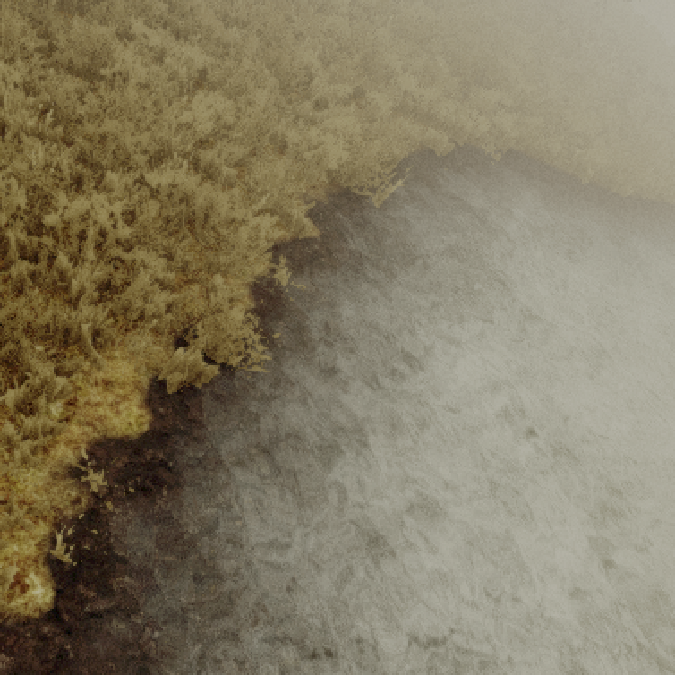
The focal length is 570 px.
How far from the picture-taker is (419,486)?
18.1ft

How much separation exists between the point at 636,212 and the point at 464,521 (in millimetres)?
10705

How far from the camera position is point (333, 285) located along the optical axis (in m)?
6.67

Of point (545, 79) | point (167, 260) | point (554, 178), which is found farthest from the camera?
point (545, 79)

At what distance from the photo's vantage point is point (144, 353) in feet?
15.4

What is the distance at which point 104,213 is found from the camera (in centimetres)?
461

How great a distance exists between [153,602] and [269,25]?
8.30 metres

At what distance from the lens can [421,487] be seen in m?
5.50

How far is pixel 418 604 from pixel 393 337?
9.66ft

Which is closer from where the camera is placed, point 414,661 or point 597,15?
point 414,661

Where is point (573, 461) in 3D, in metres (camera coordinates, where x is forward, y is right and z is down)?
(6.97, 2.78, 1.49)

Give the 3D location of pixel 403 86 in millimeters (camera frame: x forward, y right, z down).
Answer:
(10431, 1120, -4381)

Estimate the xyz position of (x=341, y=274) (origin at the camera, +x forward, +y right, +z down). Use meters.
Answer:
(6.85, 0.02, -0.73)

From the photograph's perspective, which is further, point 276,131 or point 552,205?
point 552,205

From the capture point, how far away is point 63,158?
533 centimetres

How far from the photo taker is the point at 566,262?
10.2m

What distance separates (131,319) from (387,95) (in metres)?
6.81

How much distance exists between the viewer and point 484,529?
220 inches

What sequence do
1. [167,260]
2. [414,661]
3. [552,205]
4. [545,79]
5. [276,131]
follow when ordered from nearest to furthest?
[414,661] → [167,260] → [276,131] → [552,205] → [545,79]

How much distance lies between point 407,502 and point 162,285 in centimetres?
301

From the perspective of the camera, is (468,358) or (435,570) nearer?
(435,570)

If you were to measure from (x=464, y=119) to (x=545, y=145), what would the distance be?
265cm
